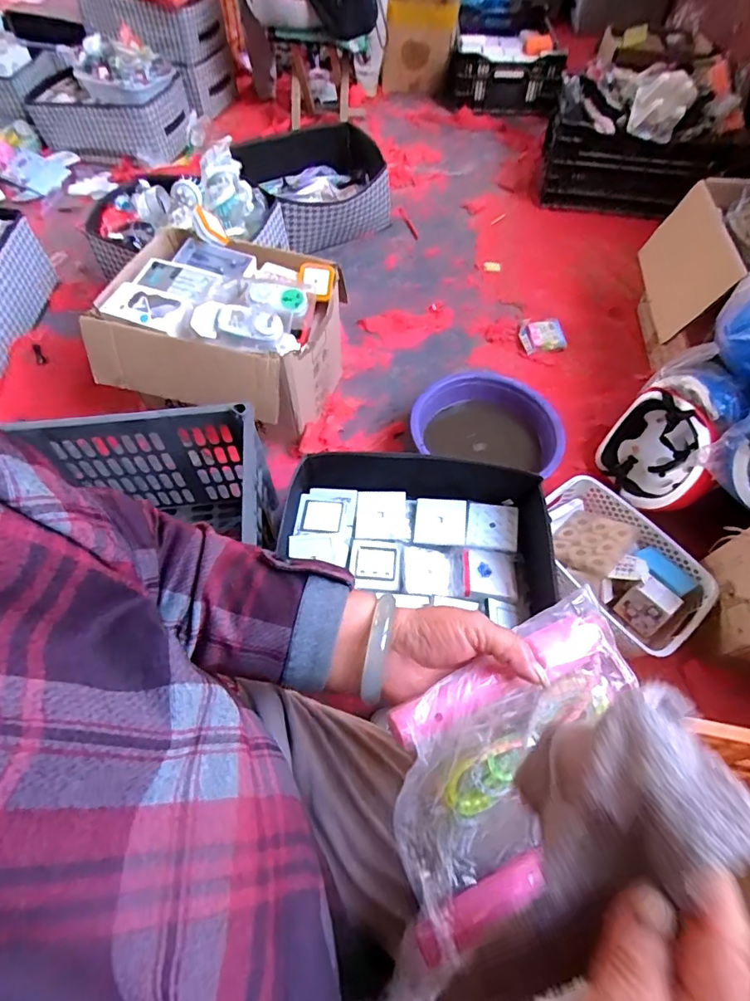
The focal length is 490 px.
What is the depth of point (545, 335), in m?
1.232
